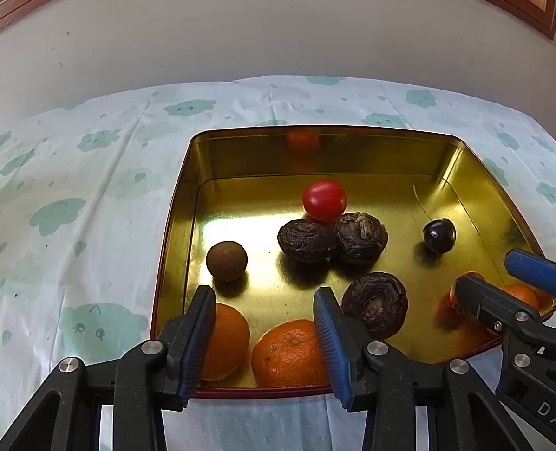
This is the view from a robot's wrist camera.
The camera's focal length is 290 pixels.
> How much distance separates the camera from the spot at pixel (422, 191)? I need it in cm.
Maybe 23.7 centimetres.
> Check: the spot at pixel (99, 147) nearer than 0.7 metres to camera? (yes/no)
Yes
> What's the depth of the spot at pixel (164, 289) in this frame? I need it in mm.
It's roughly 125 millimetres from the lens.
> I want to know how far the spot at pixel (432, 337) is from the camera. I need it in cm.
15.3 centimetres or so.
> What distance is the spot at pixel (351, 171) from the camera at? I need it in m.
It's 0.244 metres away.
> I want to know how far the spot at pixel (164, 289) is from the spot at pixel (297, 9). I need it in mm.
Looks like 515 millimetres.
